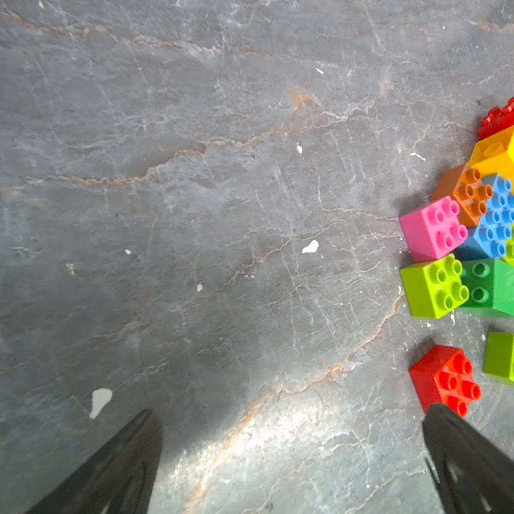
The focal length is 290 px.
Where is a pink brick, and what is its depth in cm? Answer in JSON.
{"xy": [436, 232], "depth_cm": 18.6}
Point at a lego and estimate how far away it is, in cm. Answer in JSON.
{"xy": [442, 372], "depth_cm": 17.6}
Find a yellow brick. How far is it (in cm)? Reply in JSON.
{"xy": [504, 154], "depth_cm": 21.5}
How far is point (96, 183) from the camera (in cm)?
12.0
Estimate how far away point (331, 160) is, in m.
0.177
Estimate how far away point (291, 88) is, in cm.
16.9
